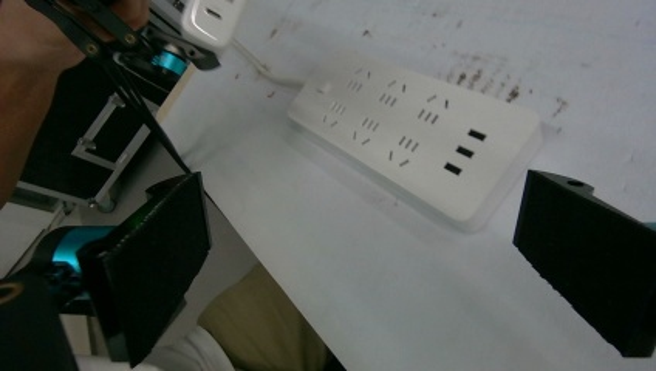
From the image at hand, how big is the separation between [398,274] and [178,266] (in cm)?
19.7

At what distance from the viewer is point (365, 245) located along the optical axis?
274 mm

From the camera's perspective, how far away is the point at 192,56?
7.96 inches

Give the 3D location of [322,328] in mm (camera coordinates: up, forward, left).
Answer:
(-114, 268, 3)

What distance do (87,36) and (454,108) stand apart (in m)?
0.242

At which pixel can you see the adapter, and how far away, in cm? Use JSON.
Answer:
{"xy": [208, 17], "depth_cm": 19.3}

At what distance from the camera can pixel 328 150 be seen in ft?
1.093

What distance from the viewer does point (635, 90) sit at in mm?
210

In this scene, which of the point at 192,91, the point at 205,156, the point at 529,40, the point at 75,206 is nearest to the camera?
the point at 529,40

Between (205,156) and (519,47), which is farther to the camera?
(205,156)

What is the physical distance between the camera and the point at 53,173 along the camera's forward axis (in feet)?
5.914

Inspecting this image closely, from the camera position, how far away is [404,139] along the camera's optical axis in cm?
25.6

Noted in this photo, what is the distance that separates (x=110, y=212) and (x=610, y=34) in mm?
2421

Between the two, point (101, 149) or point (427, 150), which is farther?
point (101, 149)

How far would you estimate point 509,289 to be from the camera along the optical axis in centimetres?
20.7

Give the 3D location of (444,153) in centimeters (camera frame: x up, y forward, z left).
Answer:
(2.3, 23.4, -8.2)

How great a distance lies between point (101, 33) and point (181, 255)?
0.196 metres

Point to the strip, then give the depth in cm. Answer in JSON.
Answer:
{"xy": [418, 142], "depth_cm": 24.9}

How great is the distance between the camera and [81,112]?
170.2 centimetres
